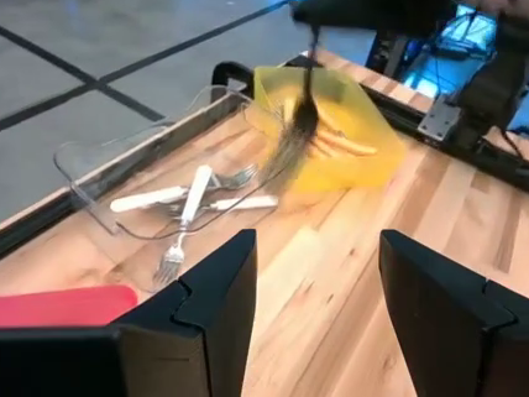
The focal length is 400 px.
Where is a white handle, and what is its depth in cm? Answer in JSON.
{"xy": [139, 200], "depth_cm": 50.3}
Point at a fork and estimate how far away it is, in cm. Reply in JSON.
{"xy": [172, 260], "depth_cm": 46.2}
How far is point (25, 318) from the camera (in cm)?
32.9
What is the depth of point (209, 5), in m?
3.239
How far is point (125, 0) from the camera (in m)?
3.019
